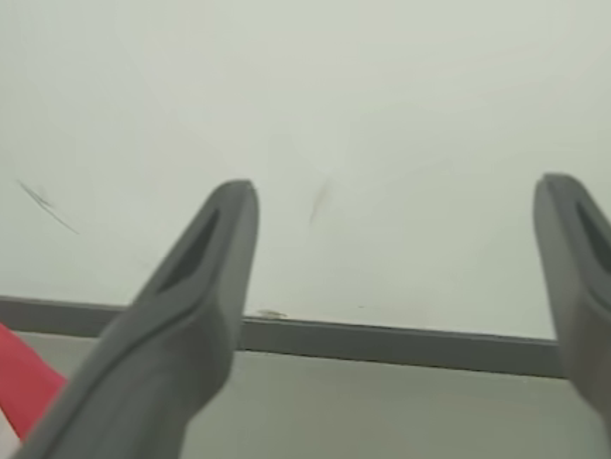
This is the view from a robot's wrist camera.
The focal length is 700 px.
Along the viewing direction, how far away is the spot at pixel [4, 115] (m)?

The spot at pixel [4, 115] sits about 0.582 m away.

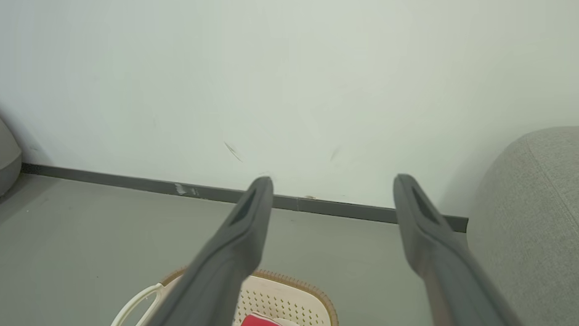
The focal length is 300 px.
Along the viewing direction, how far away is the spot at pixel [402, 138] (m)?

The spot at pixel [402, 138] sits about 0.598 m away.

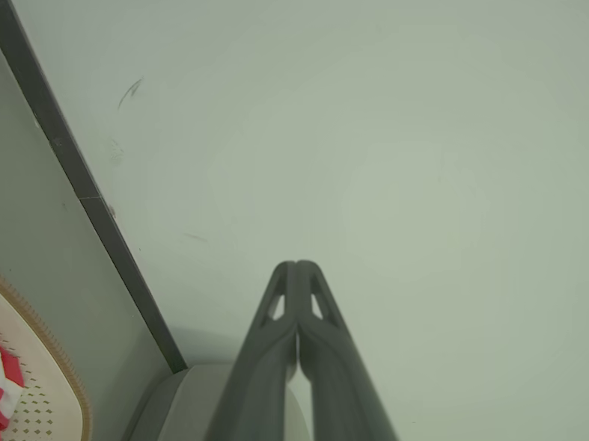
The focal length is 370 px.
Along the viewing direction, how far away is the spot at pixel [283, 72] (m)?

The spot at pixel [283, 72] sits about 0.479 m away.

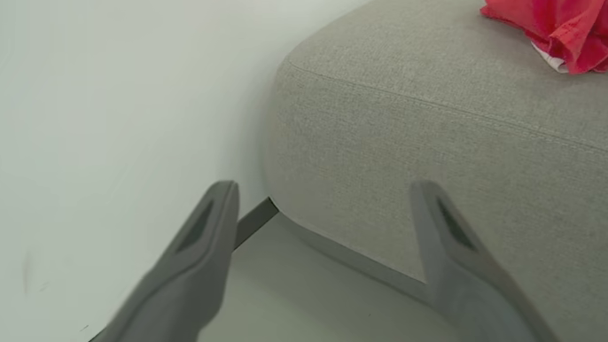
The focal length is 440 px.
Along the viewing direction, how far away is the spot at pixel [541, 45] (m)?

The spot at pixel [541, 45] sits about 0.401 m away.

